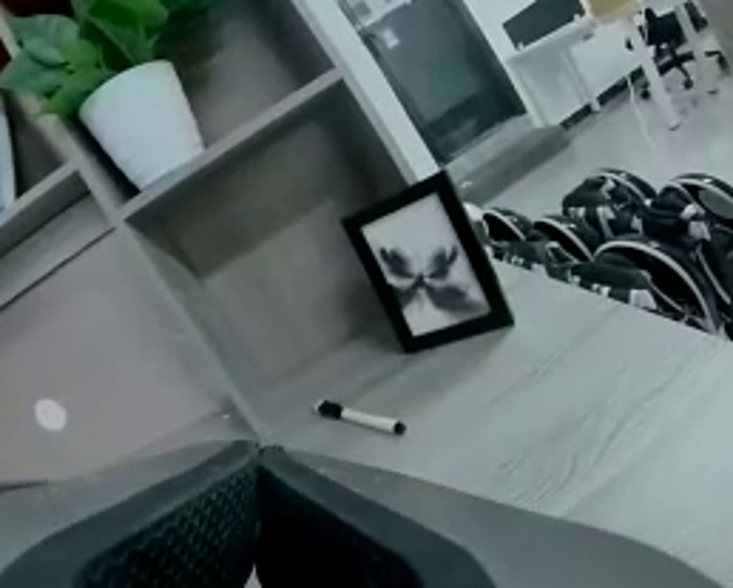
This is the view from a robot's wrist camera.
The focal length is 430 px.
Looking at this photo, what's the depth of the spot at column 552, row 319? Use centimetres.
37.4

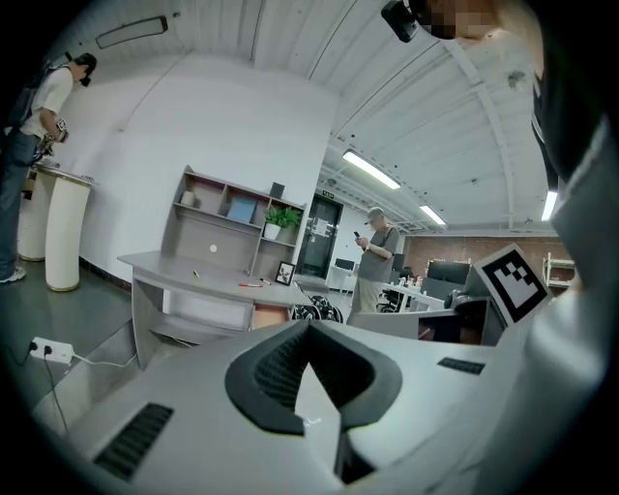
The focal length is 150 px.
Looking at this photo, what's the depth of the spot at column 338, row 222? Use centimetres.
424.4

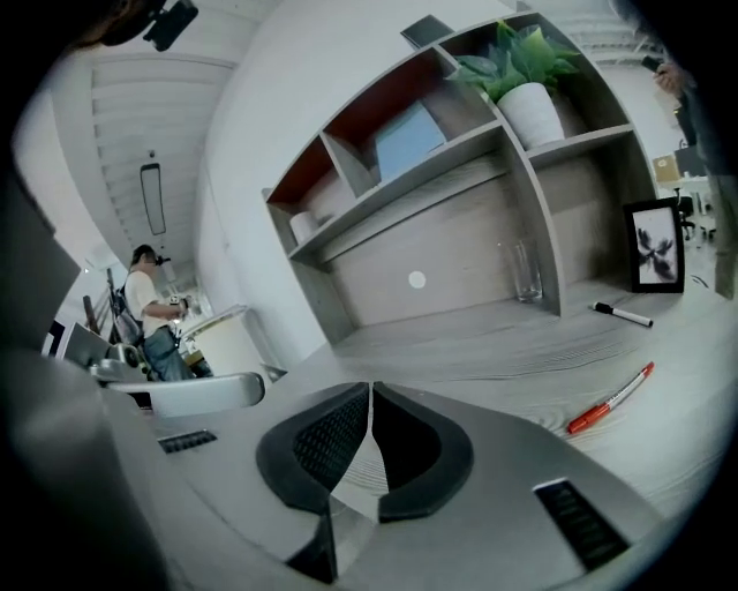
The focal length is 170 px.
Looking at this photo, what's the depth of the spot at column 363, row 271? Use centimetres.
55.6

